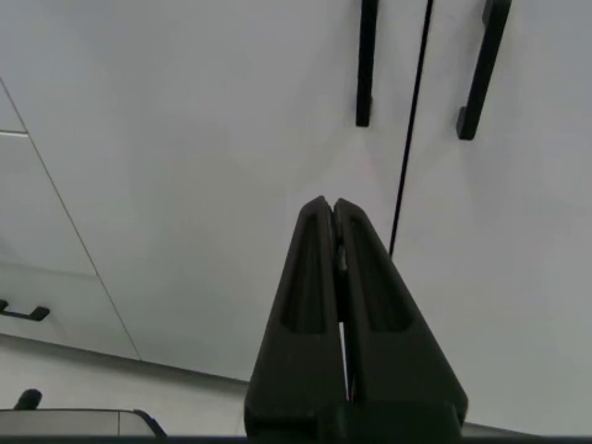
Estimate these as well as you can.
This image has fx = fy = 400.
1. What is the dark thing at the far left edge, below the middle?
A black handle
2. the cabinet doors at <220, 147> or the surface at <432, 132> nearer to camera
surface at <432, 132>
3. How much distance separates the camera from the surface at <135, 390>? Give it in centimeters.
75.8
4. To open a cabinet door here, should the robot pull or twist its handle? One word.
Pull
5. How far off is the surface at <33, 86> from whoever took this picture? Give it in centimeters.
36.9
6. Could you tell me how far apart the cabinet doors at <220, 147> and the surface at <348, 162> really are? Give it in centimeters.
11.7
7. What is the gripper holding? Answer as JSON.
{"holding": null}
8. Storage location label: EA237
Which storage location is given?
The storage location is EA237.
